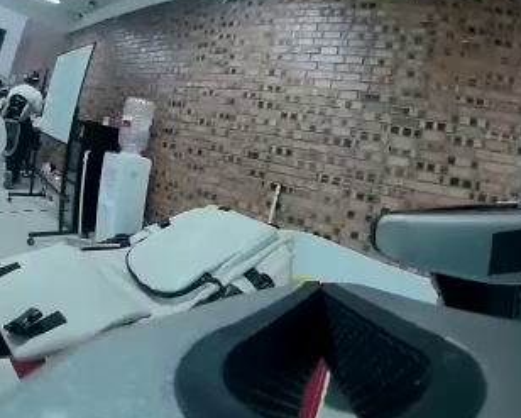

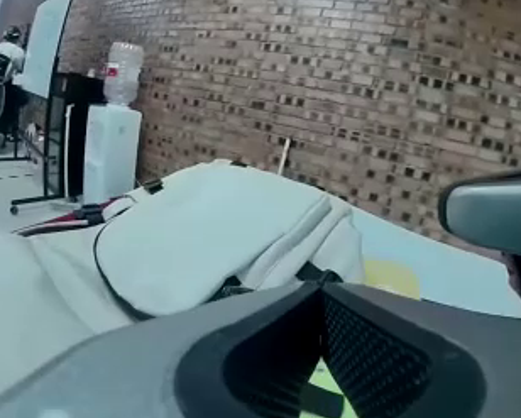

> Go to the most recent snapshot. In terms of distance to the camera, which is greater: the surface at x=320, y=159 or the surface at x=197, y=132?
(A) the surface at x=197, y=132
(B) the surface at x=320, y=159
A
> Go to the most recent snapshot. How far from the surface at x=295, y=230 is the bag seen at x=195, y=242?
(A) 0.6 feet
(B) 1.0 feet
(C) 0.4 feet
C
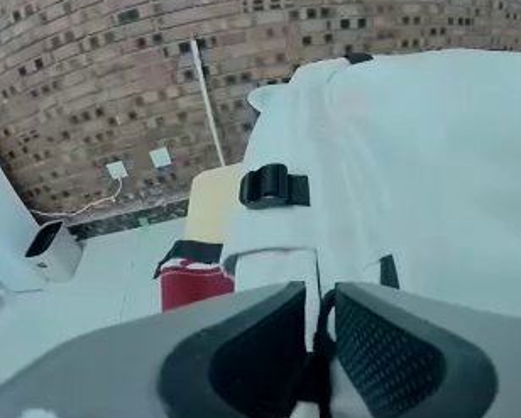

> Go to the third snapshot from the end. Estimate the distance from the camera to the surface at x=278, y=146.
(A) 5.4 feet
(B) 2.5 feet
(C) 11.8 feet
A
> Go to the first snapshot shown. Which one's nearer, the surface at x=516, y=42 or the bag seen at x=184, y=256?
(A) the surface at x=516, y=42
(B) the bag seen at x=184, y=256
B
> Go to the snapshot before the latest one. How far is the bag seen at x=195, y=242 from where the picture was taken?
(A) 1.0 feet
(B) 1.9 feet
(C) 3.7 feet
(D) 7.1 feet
A
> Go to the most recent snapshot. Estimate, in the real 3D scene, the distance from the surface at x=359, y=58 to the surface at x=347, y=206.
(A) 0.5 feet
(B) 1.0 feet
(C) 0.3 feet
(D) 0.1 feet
A
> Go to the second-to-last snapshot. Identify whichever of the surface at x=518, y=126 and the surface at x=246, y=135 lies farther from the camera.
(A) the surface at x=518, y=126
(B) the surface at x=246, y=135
B
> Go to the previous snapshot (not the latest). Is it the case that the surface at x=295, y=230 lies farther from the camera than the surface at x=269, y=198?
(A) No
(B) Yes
A
